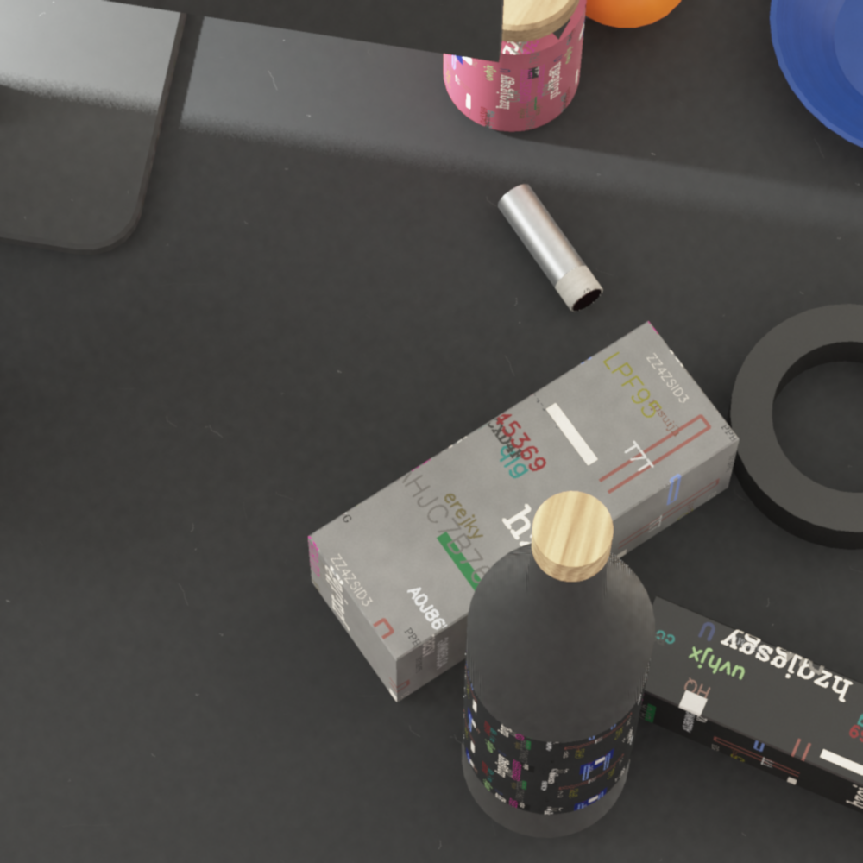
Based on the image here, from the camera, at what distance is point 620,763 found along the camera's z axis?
4.856 ft

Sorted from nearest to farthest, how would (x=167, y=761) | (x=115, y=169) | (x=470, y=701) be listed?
(x=470, y=701), (x=167, y=761), (x=115, y=169)

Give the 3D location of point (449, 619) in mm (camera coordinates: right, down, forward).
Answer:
(8, 83, 1511)

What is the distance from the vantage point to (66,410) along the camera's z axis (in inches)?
63.60

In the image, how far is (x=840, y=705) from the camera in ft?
4.99

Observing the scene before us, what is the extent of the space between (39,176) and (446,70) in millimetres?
203

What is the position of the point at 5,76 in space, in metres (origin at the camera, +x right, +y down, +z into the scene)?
(-0.208, -0.173, 1.670)

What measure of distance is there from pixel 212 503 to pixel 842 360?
30.6cm

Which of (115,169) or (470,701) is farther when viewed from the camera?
(115,169)

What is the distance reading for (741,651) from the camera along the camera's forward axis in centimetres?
153.1

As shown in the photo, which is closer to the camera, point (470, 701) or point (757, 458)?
point (470, 701)

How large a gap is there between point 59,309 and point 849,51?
1.337ft

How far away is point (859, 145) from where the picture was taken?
5.391 feet

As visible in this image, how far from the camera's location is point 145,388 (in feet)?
5.31

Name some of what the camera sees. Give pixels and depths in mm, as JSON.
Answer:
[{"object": "box", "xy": [495, 488], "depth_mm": 1534}, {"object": "bottle", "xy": [555, 674], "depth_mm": 1349}]

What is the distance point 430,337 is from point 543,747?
0.938 ft

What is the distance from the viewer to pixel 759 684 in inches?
60.03

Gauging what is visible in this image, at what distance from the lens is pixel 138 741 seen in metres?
1.55
